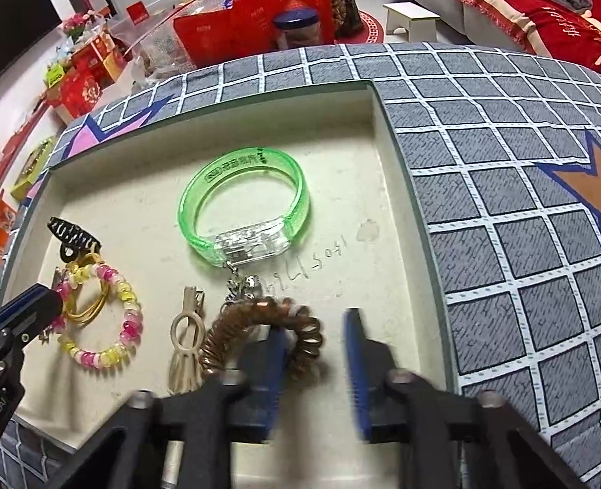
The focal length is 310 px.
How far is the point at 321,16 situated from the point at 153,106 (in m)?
0.485

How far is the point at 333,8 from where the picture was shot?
0.570m

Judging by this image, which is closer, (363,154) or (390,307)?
(390,307)

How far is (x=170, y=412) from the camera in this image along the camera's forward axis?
0.223 ft

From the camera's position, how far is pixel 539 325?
0.111 metres

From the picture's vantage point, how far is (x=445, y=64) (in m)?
0.226

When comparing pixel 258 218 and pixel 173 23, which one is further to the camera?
pixel 173 23

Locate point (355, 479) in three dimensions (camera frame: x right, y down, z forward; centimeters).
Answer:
(2.2, 9.8, 9.8)

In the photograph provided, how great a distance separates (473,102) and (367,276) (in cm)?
17.3

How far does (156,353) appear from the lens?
13.9cm

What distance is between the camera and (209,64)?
21.75 inches

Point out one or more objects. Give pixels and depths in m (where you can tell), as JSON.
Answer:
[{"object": "green bangle", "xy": [247, 207]}, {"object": "beige hair clip", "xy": [186, 341], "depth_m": 0.138}, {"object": "cream tray", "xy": [391, 182]}, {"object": "brown spiral hair tie", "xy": [262, 326]}, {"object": "pink-and-yellow bead bracelet", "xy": [116, 321]}]

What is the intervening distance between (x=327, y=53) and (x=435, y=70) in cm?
10.4

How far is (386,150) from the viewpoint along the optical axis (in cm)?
15.8

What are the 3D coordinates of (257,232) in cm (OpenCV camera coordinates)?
(-2.1, -0.6, 14.8)

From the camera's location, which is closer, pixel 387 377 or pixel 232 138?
pixel 387 377

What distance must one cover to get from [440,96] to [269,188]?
0.512 ft

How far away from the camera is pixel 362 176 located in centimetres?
17.1
